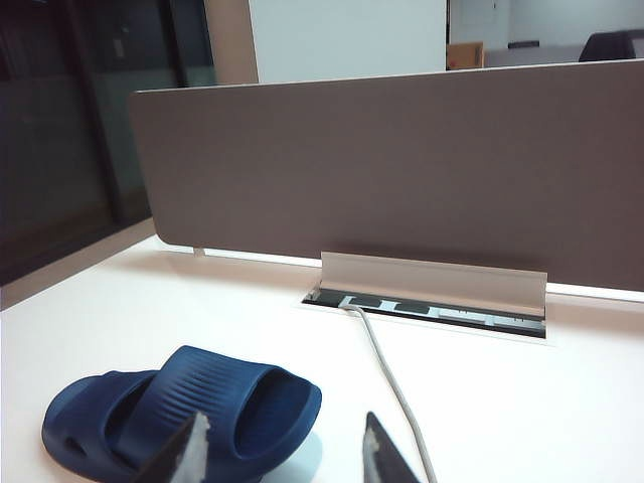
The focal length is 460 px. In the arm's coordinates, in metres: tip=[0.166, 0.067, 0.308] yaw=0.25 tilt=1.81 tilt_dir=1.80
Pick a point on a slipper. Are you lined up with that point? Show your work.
Slipper: pixel (108, 422)
Where the gripper would land if it went straight down: below the picture
Error right in the picture ≈ -0.220 m
Error up in the picture ≈ 0.282 m
Picture right, in the arm's axes = (cos(yaw), sin(yaw)) = (cos(0.25), sin(0.25)) = (0.969, 0.247)
Picture up, in the arm's axes = (-sin(yaw), cos(yaw)) = (-0.247, 0.969)
Move = error right · picture right + error up · picture up = -0.220 · (0.969, 0.247) + 0.282 · (-0.247, 0.969) = (-0.283, 0.219) m
Goal = tip + move = (0.166, 0.067) + (-0.283, 0.219) = (-0.117, 0.286) m
Distance to move = √((-0.283)² + 0.219²) = 0.358 m
Lined up (within 0.02 m)? 0.358 ≥ 0.02, so no
